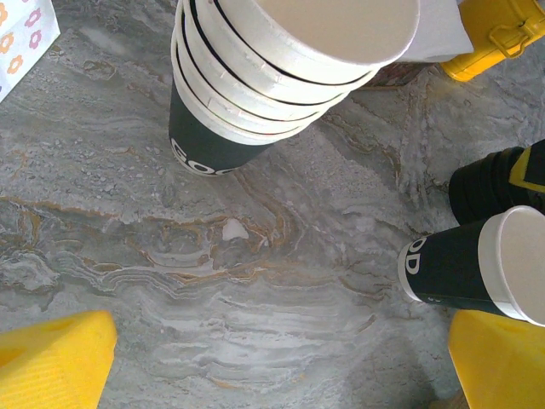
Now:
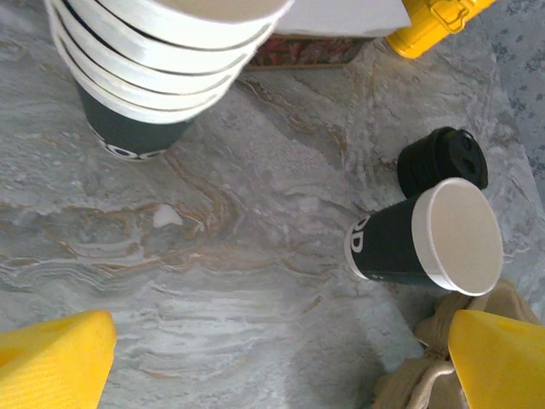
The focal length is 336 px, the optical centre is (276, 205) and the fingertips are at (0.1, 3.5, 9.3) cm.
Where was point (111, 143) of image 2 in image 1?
[192, 159]
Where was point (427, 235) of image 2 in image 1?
[495, 262]
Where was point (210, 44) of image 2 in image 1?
[333, 81]
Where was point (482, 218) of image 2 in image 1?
out of view
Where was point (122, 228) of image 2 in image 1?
[194, 240]
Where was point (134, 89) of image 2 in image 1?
[247, 116]
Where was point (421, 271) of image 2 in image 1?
[486, 298]
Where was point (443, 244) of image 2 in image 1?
[512, 272]
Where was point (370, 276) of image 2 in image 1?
[425, 299]
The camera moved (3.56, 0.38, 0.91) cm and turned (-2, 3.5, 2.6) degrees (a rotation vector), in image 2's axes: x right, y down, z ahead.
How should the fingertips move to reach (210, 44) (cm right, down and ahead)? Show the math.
In image 1: (333, 81)
Lens distortion: small
With the camera's turn undone = (333, 81) rotated by (2, -3.5, -2.6) degrees = (307, 67)
Parallax in x = 307 - 210 = 97 px
Pixels from centre = 307 - 276 = 31 px
Depth = (focal length * move right - pixels from centre * move ahead) / parallax = (336 * 3.56 - 31 * 0.91) / 97 = (1196.16 - 28.21) / 97 = 1167.95 / 97 = 12.0 cm
Right of the camera = (x - centre x) * depth / focal length = (210 - 276) * 12.0 / 336 = -2.4 cm
Down from the camera = (y - centre y) * depth / focal length = (44 - 205) * 12.0 / 336 = -5.8 cm
From the fingertips = (right, down, depth) - fingertips = (-2.4, -5.8, 12.0) - (0.1, 3.5, 9.3) = (-2.5, -9.3, 2.7) cm
Between the fingers? no
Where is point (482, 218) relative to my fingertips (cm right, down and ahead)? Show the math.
In image 1: out of view, so can't triangulate
Estimated depth ≈ 26.3 cm
Right of the camera ≈ 16.3 cm
Down from the camera ≈ 1.1 cm
From the fingertips = (right, down, depth) - fingertips = (16.3, 1.1, 26.3) - (0.1, 3.5, 9.3) = (16.2, -2.4, 17.0) cm
Between the fingers? no
